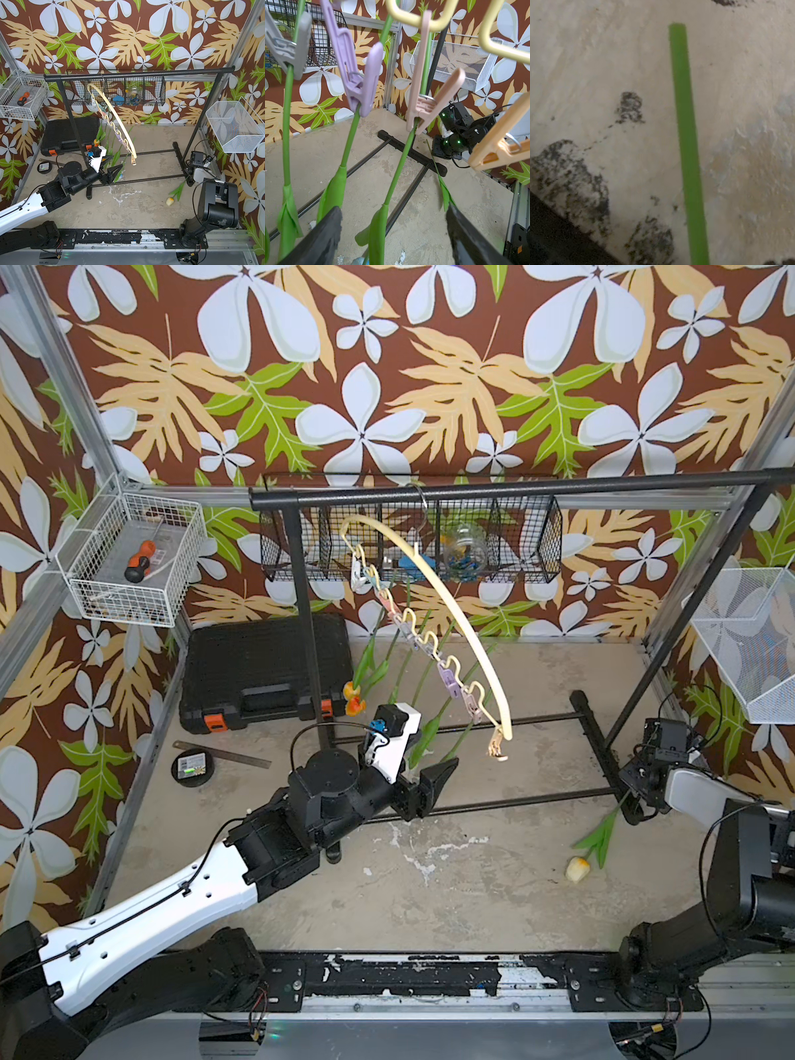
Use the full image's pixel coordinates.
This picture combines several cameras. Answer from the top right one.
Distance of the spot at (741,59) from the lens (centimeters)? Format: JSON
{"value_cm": 13.0}
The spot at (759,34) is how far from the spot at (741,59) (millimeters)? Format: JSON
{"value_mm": 11}
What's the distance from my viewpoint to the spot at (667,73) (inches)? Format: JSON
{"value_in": 5.6}
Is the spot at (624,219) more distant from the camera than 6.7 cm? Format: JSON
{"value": true}
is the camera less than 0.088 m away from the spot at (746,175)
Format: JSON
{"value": false}
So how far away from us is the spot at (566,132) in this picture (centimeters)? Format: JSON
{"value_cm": 15.6}
